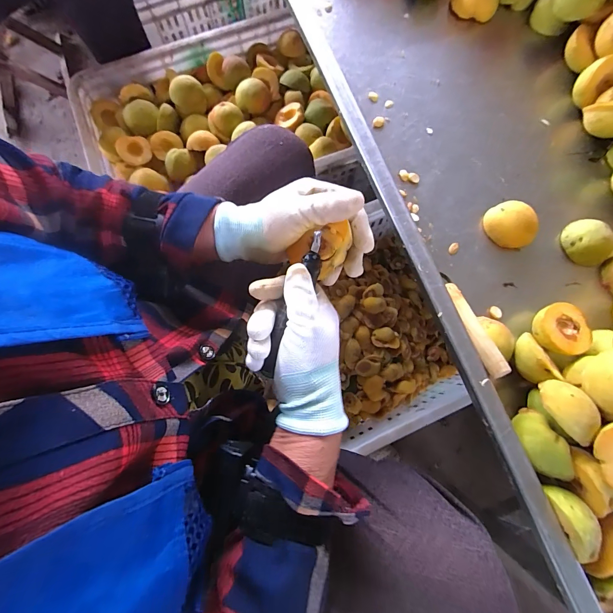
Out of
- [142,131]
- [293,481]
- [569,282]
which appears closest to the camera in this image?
[293,481]

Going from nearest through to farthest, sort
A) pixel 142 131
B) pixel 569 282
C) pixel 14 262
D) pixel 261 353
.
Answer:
1. pixel 14 262
2. pixel 261 353
3. pixel 569 282
4. pixel 142 131

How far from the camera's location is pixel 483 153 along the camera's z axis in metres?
0.44

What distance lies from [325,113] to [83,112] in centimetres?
44.3

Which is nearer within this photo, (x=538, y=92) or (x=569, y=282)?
(x=569, y=282)

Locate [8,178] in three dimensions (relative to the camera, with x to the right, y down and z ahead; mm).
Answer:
(-216, -93, 232)

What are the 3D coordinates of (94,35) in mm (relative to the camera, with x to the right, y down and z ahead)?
(-421, -537, 633)

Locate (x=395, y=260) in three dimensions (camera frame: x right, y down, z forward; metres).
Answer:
(0.190, -0.099, 0.683)

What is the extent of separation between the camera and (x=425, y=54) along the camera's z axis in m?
0.47

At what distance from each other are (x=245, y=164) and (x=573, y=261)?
1.422 ft

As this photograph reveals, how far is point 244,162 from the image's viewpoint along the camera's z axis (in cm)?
40.8

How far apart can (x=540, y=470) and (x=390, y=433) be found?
19.9cm

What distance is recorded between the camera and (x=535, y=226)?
38.6 cm

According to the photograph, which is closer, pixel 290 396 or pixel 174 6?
pixel 290 396

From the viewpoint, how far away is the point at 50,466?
155 mm

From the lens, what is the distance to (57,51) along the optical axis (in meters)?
0.88

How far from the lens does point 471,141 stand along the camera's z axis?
443 mm

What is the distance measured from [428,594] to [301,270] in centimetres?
26.5

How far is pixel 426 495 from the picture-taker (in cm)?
30.1

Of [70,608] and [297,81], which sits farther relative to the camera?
[297,81]

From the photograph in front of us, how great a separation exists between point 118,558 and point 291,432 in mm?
134

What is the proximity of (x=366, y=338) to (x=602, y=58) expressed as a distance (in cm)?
48.7

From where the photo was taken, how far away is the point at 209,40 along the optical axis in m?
0.62
